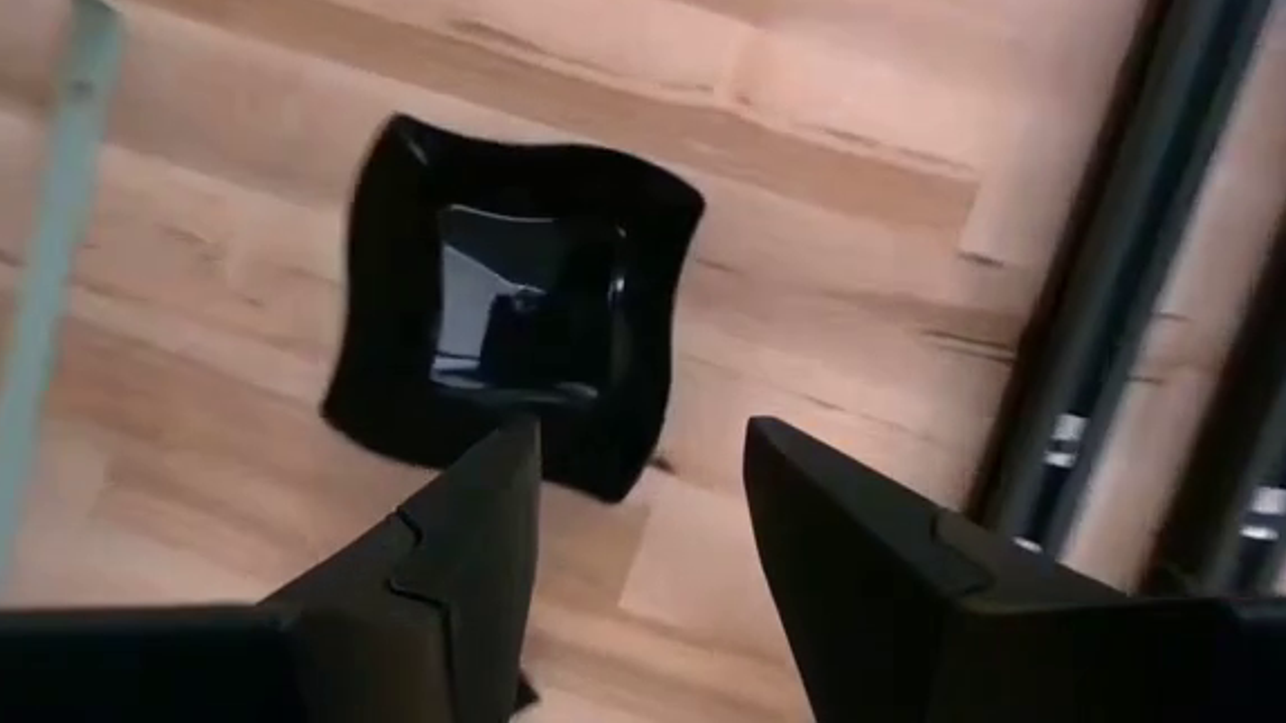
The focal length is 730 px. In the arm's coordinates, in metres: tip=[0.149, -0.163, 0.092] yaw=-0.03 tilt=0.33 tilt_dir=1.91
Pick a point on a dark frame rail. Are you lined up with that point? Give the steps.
Dark frame rail: pixel (1109, 277)
Where the gripper would land: (664, 364)
Error right in the picture ≈ 0.118 m
Error up in the picture ≈ 0.026 m
Picture right, in the arm's axes = (cos(yaw), sin(yaw)) = (cos(-0.03), sin(-0.03)) = (1.000, -0.030)
Picture up, in the arm's axes = (-sin(yaw), cos(yaw)) = (0.030, 1.000)
Move = error right · picture right + error up · picture up = 0.118 · (1.000, -0.030) + 0.026 · (0.030, 1.000) = (0.119, 0.022) m
New position = tip + move = (0.149, -0.163) + (0.119, 0.022) = (0.268, -0.141) m
Length of the move = √(0.119² + 0.022²) = 0.121 m
Lined up (within 0.02 m)? 0.121 ≥ 0.02, so no
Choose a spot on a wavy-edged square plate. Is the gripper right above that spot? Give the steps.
Wavy-edged square plate: pixel (515, 313)
Where the gripper would land: (664, 364)
Error right in the picture ≈ -0.044 m
Error up in the picture ≈ 0.015 m
Picture right, in the arm's axes = (cos(yaw), sin(yaw)) = (cos(-0.03), sin(-0.03)) = (1.000, -0.030)
Picture up, in the arm's axes = (-sin(yaw), cos(yaw)) = (0.030, 1.000)
Move = error right · picture right + error up · picture up = -0.044 · (1.000, -0.030) + 0.015 · (0.030, 1.000) = (-0.044, 0.016) m
New position = tip + move = (0.149, -0.163) + (-0.044, 0.016) = (0.105, -0.147) m
Length of the move = √((-0.044)² + 0.016²) = 0.047 m
Lined up (within 0.02 m)? 0.047 ≥ 0.02, so no
